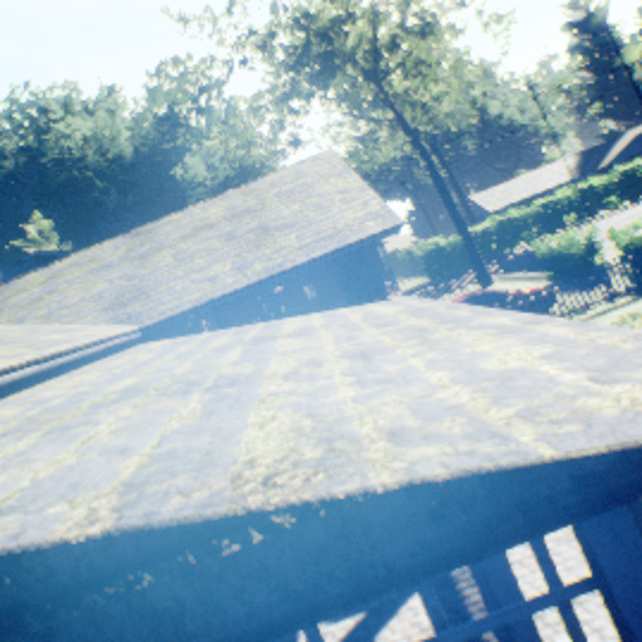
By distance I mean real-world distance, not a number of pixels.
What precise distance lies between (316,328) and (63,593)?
601 centimetres

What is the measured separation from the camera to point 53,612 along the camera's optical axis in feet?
6.21

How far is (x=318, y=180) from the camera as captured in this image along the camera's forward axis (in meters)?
15.4

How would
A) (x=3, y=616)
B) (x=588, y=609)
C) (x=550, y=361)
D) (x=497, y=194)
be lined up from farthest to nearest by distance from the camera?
(x=497, y=194)
(x=588, y=609)
(x=550, y=361)
(x=3, y=616)

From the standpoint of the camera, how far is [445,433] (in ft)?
7.57

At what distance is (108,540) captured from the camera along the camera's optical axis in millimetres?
1886

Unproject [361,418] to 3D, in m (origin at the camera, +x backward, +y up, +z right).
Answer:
(-2.73, -0.32, 0.12)

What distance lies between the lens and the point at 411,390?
3.13m

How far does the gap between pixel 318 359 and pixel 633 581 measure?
2654mm

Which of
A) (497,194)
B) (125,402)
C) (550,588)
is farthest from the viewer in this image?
(497,194)

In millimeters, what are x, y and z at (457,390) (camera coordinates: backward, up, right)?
(-2961, -234, 486)

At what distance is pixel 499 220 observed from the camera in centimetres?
6353

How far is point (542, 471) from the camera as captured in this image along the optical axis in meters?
1.91

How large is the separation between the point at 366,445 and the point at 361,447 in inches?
1.0

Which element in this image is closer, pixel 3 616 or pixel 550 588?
pixel 3 616

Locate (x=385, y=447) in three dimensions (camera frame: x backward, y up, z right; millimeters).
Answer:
(-2255, -339, 168)

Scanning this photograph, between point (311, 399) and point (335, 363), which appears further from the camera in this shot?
point (335, 363)

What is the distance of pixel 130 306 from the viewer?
12730mm

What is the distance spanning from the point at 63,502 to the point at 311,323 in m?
6.60

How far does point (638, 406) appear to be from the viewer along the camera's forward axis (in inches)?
87.8

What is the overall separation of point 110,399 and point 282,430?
2.25 meters

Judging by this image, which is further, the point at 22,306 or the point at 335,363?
the point at 22,306

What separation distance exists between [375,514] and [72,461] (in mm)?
1424
